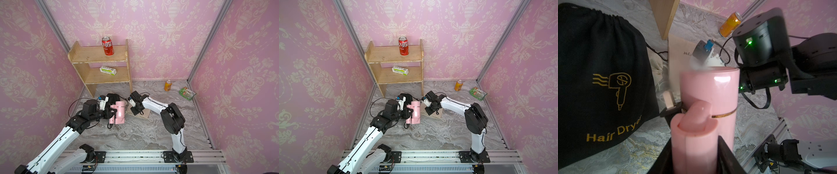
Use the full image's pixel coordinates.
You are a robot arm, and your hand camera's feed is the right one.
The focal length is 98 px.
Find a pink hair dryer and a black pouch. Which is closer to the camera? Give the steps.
Pink hair dryer: at (708, 90), depth ≈ 7.9 cm
Black pouch: at (603, 60), depth ≈ 13.8 cm
Comparison: 7.9 < 13.8
Closer: pink hair dryer
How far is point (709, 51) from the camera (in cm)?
21.3
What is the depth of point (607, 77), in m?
0.14
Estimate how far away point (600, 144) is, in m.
0.15
